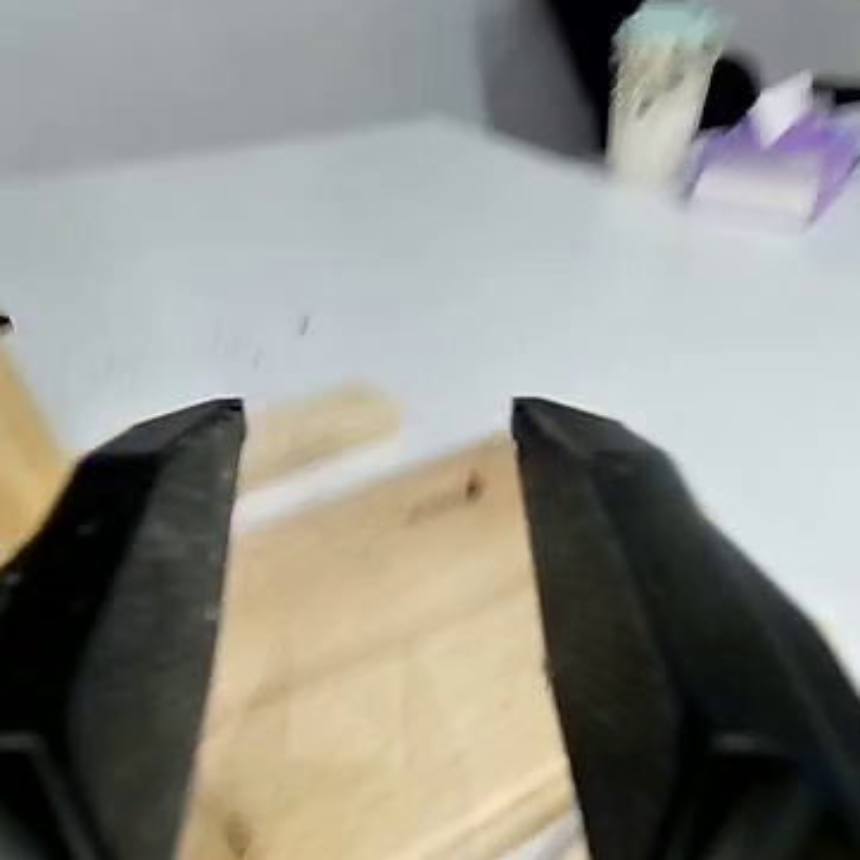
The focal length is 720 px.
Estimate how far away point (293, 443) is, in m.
0.353
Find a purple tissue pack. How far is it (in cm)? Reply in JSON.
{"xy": [785, 181], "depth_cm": 57.9}
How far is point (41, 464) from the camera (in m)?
0.246
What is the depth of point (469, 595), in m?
0.254
